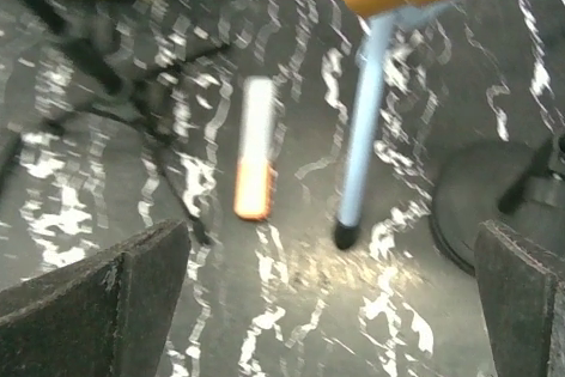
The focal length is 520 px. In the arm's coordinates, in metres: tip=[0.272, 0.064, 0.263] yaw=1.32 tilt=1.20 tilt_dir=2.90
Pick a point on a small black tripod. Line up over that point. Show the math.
Small black tripod: at (131, 101)
Spot straight below the gripper: (353, 302)
Gap right in the picture ≈ -0.146 m
Gap up in the picture ≈ 0.126 m
Picture right, in the arm's axes = (cos(yaw), sin(yaw)) = (cos(1.32), sin(1.32)) = (0.248, 0.969)
Picture up, in the arm's axes = (-sin(yaw), cos(yaw)) = (-0.969, 0.248)
Move = gap right × picture right + gap up × picture up = -0.146 × (0.248, 0.969) + 0.126 × (-0.969, 0.248) = (-0.158, -0.110) m
Target = tip + move = (0.272, 0.064) + (-0.158, -0.110) = (0.114, -0.046) m
Distance to move = √((-0.158)² + (-0.110)²) = 0.193 m
Already lined up (within 0.02 m)? 0.193 ≥ 0.02, so no
